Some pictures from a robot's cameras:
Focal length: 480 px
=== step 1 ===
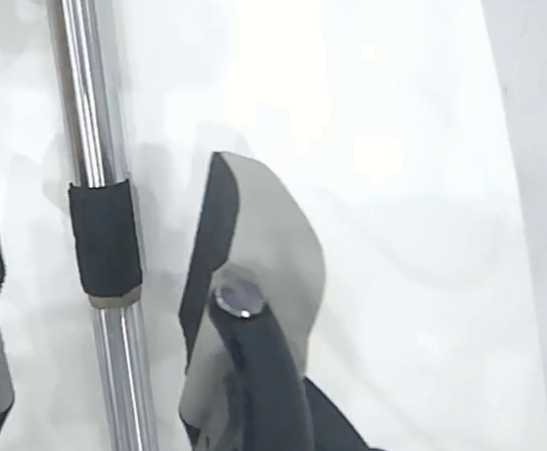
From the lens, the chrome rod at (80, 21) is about 0.12 metres away.
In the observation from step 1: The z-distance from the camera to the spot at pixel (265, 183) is 0.10 metres.
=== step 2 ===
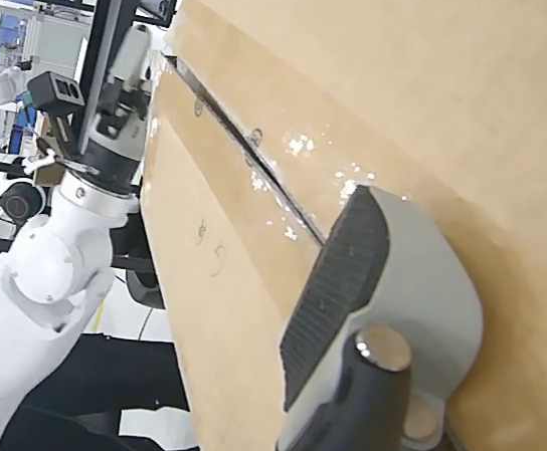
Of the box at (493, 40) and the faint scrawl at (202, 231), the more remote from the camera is the faint scrawl.
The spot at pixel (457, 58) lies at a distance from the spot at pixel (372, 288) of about 0.07 metres.
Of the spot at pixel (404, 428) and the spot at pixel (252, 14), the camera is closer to the spot at pixel (404, 428).
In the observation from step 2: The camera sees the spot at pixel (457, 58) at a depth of 0.13 metres.
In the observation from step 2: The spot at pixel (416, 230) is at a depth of 0.10 metres.
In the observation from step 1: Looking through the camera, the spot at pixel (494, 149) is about 0.15 metres away.
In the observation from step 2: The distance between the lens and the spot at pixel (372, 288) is 0.09 metres.
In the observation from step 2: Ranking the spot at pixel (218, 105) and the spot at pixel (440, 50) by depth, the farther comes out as the spot at pixel (218, 105).
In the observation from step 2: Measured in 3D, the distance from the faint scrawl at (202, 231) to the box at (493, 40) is 0.15 metres.
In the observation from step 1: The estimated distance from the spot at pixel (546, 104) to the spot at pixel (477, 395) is 0.60 metres.
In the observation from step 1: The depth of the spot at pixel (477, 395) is 0.18 metres.
